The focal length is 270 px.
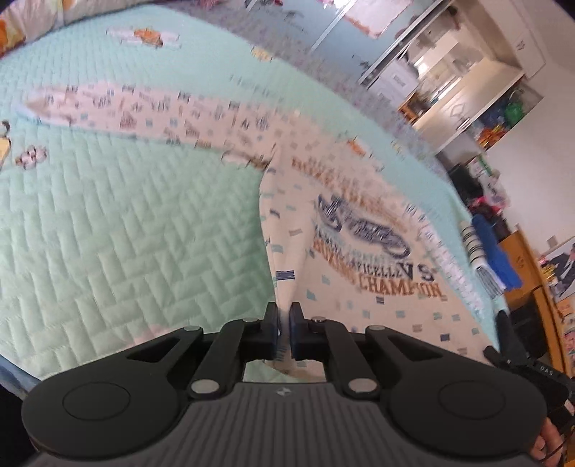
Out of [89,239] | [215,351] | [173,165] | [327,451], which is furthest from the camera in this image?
[173,165]

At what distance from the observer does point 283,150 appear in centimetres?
39.3

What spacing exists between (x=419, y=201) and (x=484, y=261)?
0.29 metres

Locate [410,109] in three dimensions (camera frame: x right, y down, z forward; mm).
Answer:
(2172, -2290, 3759)

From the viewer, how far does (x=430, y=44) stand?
1862mm

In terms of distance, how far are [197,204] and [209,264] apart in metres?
0.07

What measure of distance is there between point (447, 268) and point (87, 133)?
70.9 centimetres

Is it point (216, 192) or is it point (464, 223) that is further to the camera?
point (464, 223)

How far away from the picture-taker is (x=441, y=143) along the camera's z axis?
2.33m

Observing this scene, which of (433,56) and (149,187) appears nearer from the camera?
(149,187)

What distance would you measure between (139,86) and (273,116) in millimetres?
243

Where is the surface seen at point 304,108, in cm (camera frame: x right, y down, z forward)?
(5.0, -31.4, 56.4)

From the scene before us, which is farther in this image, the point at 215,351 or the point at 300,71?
the point at 300,71

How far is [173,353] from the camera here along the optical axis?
73 millimetres

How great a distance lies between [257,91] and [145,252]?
43.4cm

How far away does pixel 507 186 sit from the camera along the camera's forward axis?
171.0cm

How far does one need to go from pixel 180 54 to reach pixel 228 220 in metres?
0.42

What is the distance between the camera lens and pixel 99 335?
0.469 feet

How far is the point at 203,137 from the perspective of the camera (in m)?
0.31

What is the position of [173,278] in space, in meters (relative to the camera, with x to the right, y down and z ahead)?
(-0.087, 0.028, 0.200)

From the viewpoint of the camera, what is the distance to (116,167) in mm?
219

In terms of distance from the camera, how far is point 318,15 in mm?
1585

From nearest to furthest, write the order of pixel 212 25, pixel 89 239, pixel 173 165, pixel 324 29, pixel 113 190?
1. pixel 89 239
2. pixel 113 190
3. pixel 173 165
4. pixel 212 25
5. pixel 324 29
